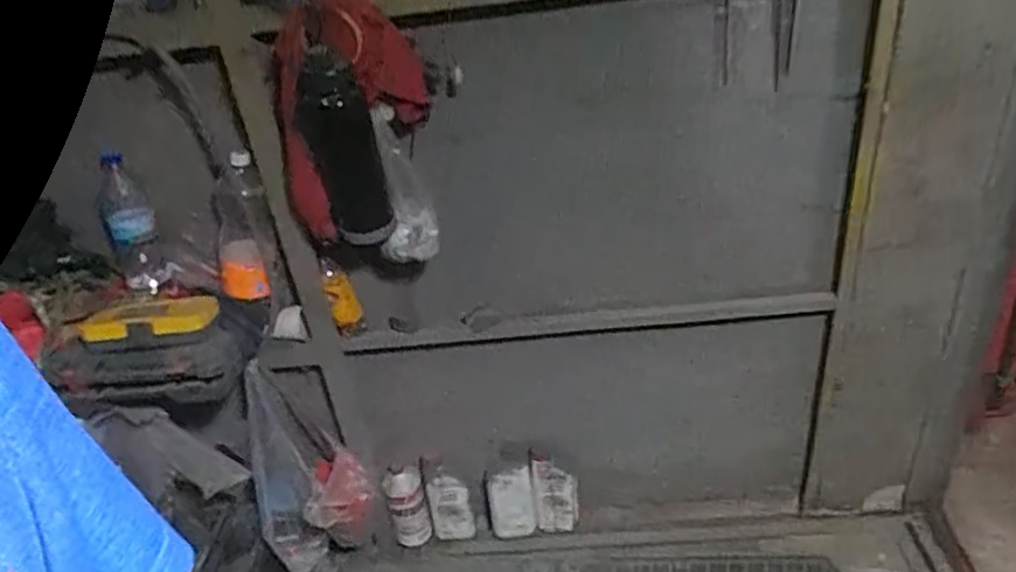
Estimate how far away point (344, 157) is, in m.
1.02
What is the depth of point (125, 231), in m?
1.21
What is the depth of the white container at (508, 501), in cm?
156.2
